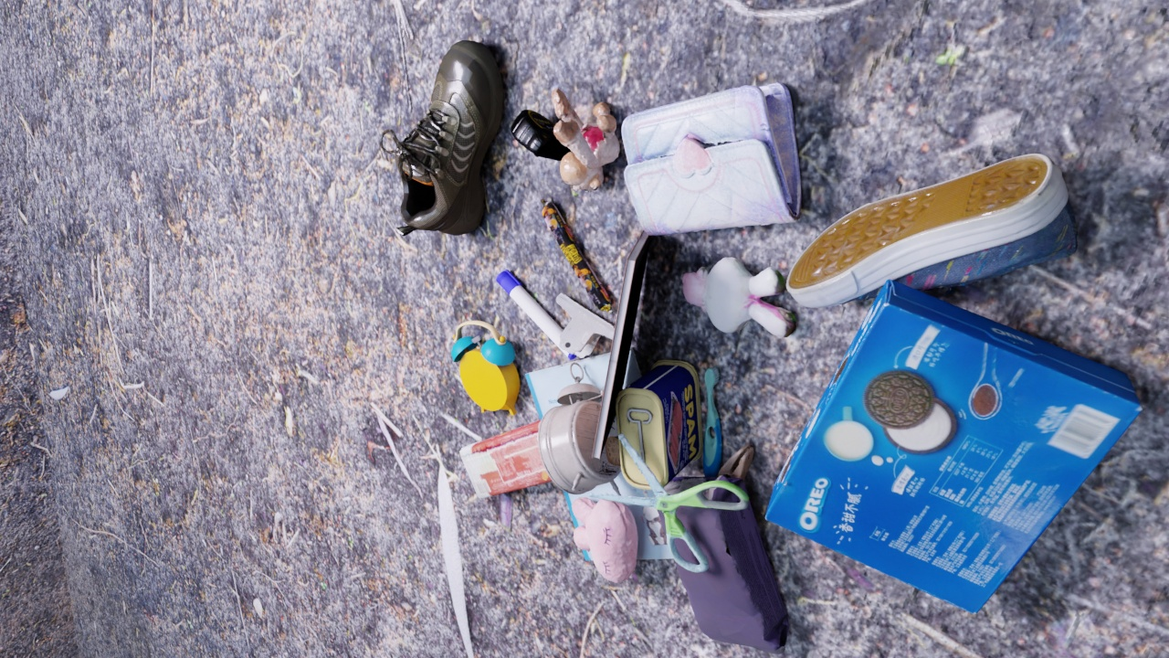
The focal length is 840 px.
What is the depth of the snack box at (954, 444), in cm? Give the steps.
Endpoints: (823, 392), (1066, 504)
Actual span ≈ 22.0 cm
Span in the image = √((1066 - 823)² + (504 - 392)²) = 268 px
Distance from the camera = focal length · actual span / span in the image = 840 · 22.0 / 268 = 69.0 cm
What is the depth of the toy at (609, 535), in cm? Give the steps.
Endpoints: (610, 500), (610, 581)
Actual span ≈ 9.7 cm
Span in the image = 581 - 500 = 81 px
Distance from the camera = focal length · actual span / span in the image = 840 · 9.7 / 81 = 100.6 cm
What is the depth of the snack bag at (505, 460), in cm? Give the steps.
Endpoints: (465, 470), (540, 451)
Actual span ≈ 9.9 cm
Span in the image = √((540 - 465)² + (470 - 451)²) = 77 px
Distance from the camera = focal length · actual span / span in the image = 840 · 9.9 / 77 = 108.0 cm
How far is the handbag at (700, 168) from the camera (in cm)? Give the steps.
Endpoints: (625, 158), (798, 158)
Actual span ≈ 16.3 cm
Span in the image = 798 - 625 = 173 px
Distance from the camera = focal length · actual span / span in the image = 840 · 16.3 / 173 = 79.1 cm
